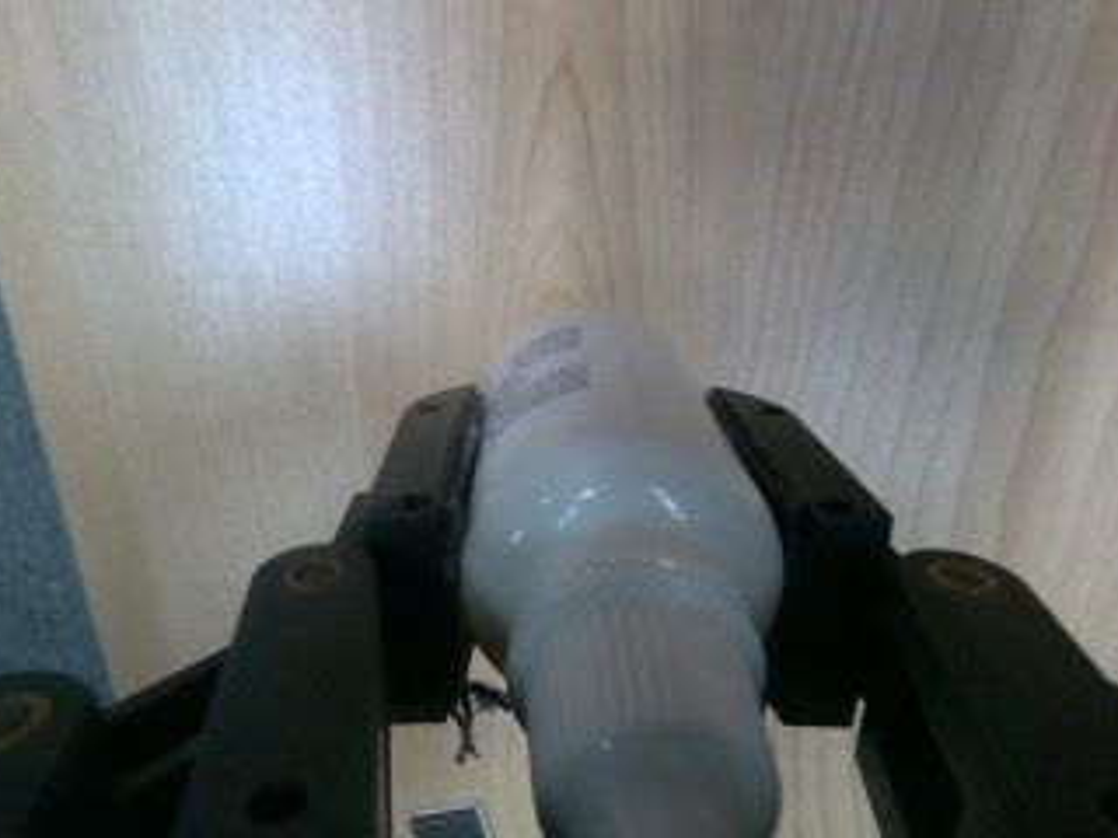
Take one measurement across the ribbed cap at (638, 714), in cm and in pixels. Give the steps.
Physical size ≈ 1.9 cm
Opposite edges: (523, 718), (760, 711)
Size in pixels = √((760 − 523)² + (718 − 711)²) = 237 px
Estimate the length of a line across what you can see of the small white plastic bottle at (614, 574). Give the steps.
Physical size ≈ 3.2 cm
Opposite edges: (462, 574), (780, 574)
Size in pixels = 780 − 462 = 318 px
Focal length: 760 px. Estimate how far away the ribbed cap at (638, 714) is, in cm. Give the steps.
Depth = focal length × physical size ÷ size in pixels = 760 × 1.9 ÷ 237 = 6.1 cm
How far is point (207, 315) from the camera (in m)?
0.17
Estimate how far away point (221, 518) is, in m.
0.19
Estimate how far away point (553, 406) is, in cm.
8.5
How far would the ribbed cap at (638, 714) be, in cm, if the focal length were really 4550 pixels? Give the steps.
Depth = focal length × physical size ÷ size in pixels = 4550 × 1.9 ÷ 237 = 36.5 cm
